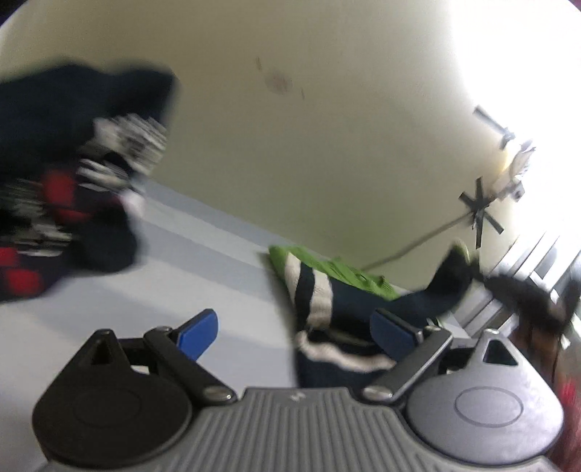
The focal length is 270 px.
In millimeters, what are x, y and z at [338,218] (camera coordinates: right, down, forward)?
(75, -52, 487)

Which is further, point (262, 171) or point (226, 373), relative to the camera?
point (262, 171)

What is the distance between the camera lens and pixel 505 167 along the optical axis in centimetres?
47.5

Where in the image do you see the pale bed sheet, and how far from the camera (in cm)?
(182, 290), 25.6 cm

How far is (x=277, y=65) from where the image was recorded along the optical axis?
1.044 ft

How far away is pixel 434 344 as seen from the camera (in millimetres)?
82

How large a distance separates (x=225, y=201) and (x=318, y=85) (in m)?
0.233

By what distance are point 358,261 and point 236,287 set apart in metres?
0.316

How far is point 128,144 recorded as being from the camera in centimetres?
19.0

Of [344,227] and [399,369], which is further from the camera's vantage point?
[344,227]

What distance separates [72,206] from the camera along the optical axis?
0.522 ft

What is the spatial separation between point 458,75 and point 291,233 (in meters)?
0.429

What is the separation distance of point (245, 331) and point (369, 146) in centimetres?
33.7

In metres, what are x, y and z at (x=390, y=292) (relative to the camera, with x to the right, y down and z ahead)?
(0.184, 0.088, 0.514)

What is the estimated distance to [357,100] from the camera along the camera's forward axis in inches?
14.38

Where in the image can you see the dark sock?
(452, 276)

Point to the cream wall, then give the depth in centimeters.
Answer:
(309, 127), 38.2 centimeters

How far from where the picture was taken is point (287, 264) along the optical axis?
0.358 metres

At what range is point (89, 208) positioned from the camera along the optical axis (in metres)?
0.175

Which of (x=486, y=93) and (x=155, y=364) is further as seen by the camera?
(x=486, y=93)
